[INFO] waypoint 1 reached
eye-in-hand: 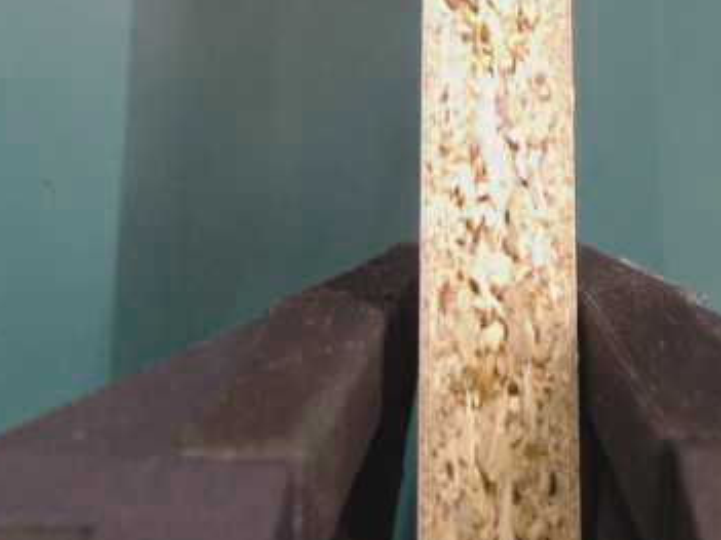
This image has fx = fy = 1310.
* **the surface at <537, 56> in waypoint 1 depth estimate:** 0.148m
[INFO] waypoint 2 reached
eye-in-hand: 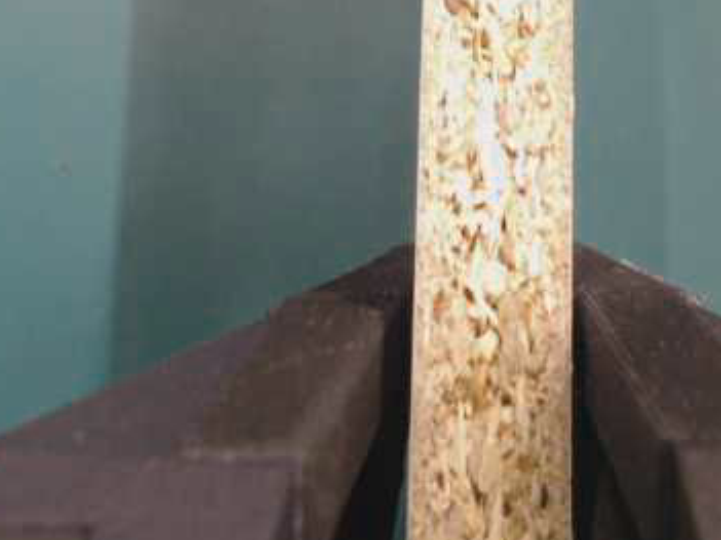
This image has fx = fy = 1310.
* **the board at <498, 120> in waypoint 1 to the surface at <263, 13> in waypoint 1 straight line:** 0.049m
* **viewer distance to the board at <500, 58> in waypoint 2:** 0.147m
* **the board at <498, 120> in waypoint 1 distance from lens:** 0.149m
